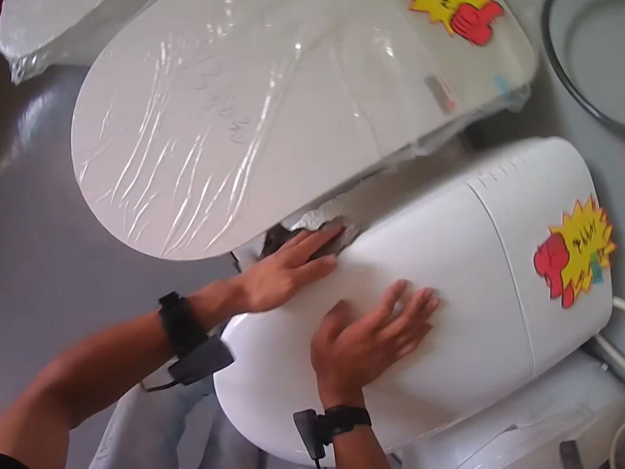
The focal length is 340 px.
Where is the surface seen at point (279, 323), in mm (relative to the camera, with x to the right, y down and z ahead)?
(-46, 123, 455)

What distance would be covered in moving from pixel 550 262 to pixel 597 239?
10.5 cm

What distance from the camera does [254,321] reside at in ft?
1.500

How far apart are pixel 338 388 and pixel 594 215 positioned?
18.05 inches

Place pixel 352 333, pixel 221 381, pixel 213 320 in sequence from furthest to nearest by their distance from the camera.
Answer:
pixel 221 381, pixel 352 333, pixel 213 320

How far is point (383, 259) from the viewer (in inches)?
17.05

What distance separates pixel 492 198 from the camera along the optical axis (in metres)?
0.400

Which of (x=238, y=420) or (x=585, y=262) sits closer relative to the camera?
(x=585, y=262)

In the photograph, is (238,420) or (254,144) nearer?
(254,144)

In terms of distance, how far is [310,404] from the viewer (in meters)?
0.476

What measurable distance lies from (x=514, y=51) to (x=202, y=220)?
52.0 centimetres

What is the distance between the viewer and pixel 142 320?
311mm

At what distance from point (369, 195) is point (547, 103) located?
18.27 inches

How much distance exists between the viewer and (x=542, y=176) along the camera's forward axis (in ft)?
1.250

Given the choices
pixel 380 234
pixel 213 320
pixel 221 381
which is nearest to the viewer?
pixel 213 320

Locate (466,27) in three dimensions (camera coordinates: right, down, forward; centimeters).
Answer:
(21.6, -30.3, 38.0)

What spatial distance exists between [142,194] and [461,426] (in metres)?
0.808

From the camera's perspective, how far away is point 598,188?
372mm

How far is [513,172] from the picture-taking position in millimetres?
394

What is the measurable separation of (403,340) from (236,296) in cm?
21.4

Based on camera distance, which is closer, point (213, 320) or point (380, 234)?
point (213, 320)

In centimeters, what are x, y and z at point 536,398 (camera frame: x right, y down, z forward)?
(48.1, 33.9, 53.8)

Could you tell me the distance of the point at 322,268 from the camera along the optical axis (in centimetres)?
37.9
